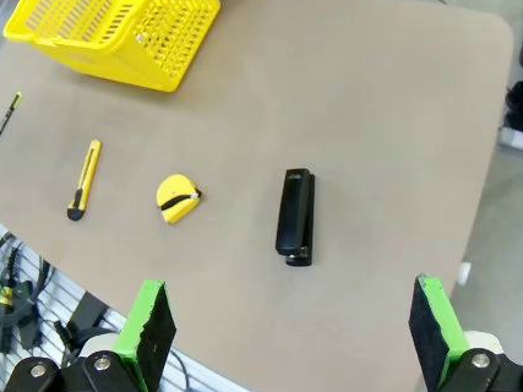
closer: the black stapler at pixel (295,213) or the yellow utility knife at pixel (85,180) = The black stapler.
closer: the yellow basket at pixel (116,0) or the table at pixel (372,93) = The table.
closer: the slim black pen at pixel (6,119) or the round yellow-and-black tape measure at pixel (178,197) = The round yellow-and-black tape measure.
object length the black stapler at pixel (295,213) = 0.118 m.
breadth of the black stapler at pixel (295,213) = 0.041 m.
